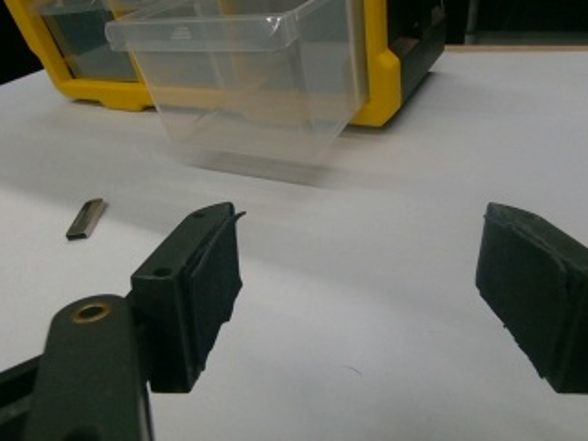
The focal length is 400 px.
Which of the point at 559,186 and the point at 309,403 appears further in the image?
the point at 559,186

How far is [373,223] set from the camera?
8.45 inches

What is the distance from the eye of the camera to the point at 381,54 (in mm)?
253

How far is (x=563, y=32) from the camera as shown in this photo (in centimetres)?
136.0

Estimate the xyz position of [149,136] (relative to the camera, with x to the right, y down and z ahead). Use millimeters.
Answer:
(-124, -72, 356)

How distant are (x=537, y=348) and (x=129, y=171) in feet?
0.96

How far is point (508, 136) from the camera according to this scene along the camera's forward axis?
26.3 centimetres

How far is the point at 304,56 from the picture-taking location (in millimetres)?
193

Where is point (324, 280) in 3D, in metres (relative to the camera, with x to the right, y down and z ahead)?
(0.015, 0.028, 0.188)

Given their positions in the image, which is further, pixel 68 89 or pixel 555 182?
pixel 68 89

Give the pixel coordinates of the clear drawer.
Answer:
[245,78]

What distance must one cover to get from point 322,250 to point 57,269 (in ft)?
0.48

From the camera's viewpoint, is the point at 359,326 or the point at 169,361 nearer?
the point at 169,361

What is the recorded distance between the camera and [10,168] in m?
0.35

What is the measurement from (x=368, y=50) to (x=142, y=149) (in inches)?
7.78

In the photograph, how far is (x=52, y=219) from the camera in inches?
10.64

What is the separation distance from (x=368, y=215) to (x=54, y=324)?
6.86 inches

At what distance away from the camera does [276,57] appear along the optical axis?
0.645 feet
